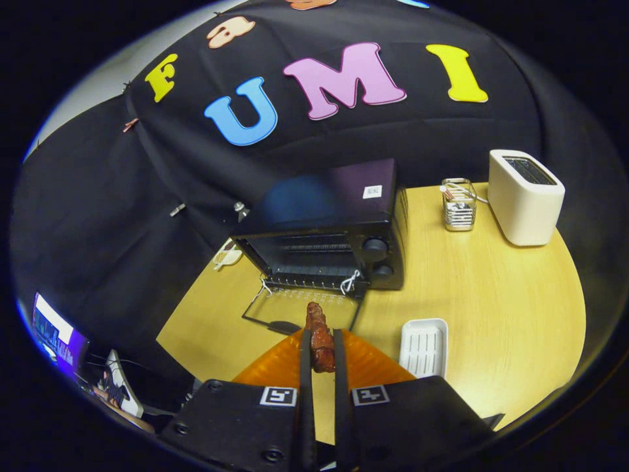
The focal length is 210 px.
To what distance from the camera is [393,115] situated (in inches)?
22.46

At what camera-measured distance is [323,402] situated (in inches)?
10.12

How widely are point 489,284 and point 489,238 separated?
0.450ft

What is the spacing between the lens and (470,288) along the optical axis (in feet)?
1.019

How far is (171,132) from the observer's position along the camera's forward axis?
2.631 feet

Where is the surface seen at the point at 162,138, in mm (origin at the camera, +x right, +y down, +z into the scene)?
(-841, -627, 834)

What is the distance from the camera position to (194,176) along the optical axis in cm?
97.5

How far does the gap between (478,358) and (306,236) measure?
47.9 centimetres

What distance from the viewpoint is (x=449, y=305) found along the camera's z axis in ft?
1.015

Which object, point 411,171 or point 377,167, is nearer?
point 377,167

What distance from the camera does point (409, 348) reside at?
0.876 feet

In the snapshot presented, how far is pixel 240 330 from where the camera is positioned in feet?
1.521

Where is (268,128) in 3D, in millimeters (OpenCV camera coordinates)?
(-179, -484, 726)

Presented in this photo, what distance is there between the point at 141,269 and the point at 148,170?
2.156 feet

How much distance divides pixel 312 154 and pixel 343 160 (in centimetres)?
12.4

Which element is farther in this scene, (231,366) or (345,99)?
(345,99)

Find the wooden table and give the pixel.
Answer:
(504,295)

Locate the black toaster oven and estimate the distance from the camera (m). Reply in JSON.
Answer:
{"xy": [327, 226], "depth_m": 0.318}
